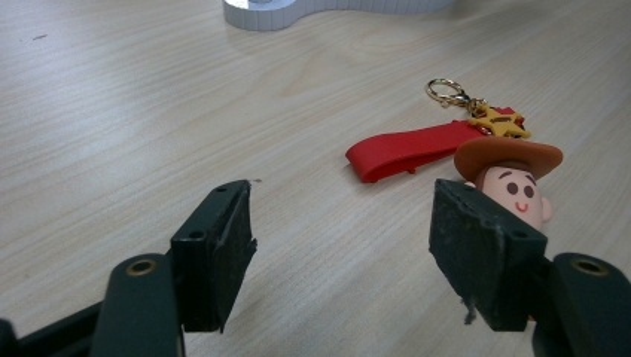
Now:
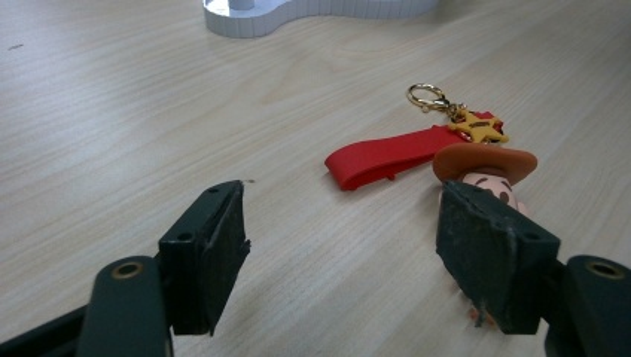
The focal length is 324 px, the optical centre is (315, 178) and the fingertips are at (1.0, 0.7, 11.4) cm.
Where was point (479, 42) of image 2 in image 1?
[498, 38]
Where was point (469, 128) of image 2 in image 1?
[490, 123]
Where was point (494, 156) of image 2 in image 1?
[518, 150]
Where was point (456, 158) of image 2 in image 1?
[478, 152]
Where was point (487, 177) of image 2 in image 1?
[511, 171]
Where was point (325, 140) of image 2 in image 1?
[345, 133]
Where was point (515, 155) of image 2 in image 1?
[540, 149]
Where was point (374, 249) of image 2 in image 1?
[395, 240]
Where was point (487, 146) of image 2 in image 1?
[510, 140]
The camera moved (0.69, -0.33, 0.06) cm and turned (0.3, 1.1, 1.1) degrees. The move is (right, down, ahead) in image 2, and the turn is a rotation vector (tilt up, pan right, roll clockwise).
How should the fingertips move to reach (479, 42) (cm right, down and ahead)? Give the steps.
In image 1: (498, 38)
Lens distortion: small
Corrected for the turn = (498, 38) rotated by (-0.3, -1.1, -1.1) degrees = (487, 38)
Disparity in x = 487 - 479 = 8 px, too small to triangulate
Depth ≈ 26.4 cm
Right of the camera ≈ 13.5 cm
Down from the camera ≈ -11.2 cm
From the fingertips = (right, down, depth) - fingertips = (13.5, -11.2, 26.4) - (1.0, 0.7, 11.4) = (12.5, -11.9, 15.0) cm
Between the fingers? no
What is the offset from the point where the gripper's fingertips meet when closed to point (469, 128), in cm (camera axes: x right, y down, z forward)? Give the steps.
In image 1: (490, 123)
Lens distortion: small
Corrected for the turn = (490, 123) rotated by (-0.3, -1.1, -1.1) degrees = (481, 122)
Disparity in x = 481 - 469 = 12 px
Pixels from centre = 481 - 315 = 166 px
Depth = (focal length * move right - pixels from centre * move ahead) / disparity = (324 * 0.69 - 166 * 0.06) / 12 = (223.56 - 9.96) / 12 = 213.6 / 12 = 17.8 cm
Right of the camera = (x - centre x) * depth / focal length = (469 - 315) * 17.8 / 324 = 8.5 cm
Down from the camera = (y - centre y) * depth / focal length = (128 - 178) * 17.8 / 324 = -2.7 cm
From the fingertips = (right, down, depth) - fingertips = (8.5, -2.7, 17.8) - (1.0, 0.7, 11.4) = (7.5, -3.4, 6.4) cm
Between the fingers? no
